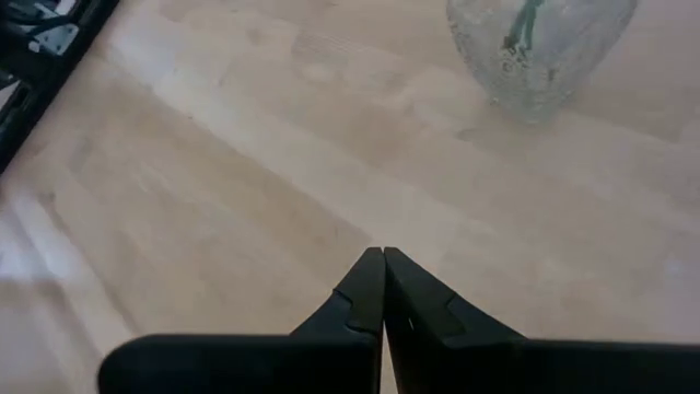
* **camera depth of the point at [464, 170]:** 25.3 cm
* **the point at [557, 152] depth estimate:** 23.2 cm
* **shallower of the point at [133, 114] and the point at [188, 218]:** The point at [188, 218]
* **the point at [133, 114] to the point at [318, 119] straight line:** 26.9 cm
